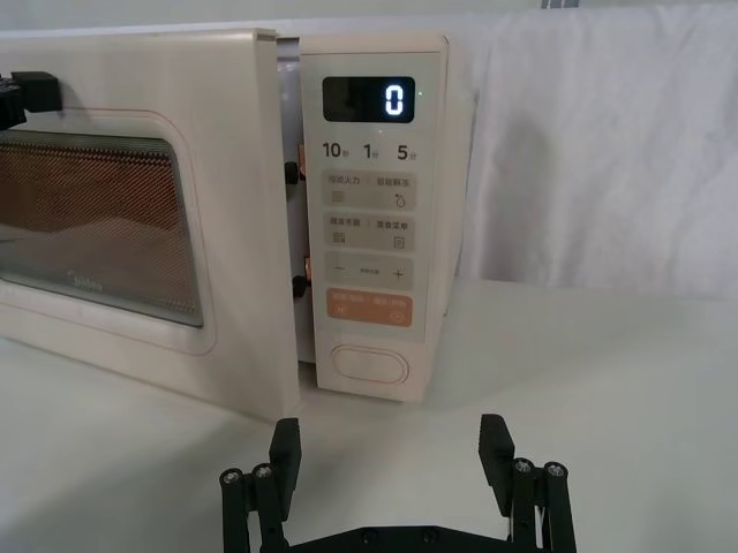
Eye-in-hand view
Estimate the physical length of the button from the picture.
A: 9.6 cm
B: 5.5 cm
B
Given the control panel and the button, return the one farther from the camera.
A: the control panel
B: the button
B
